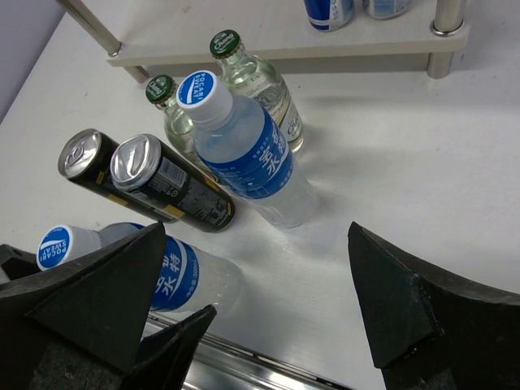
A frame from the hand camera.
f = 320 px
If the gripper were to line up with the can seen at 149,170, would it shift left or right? left
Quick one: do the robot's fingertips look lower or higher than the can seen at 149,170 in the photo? lower
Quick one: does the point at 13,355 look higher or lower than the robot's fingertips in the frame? lower
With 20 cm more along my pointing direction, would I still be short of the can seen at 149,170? no
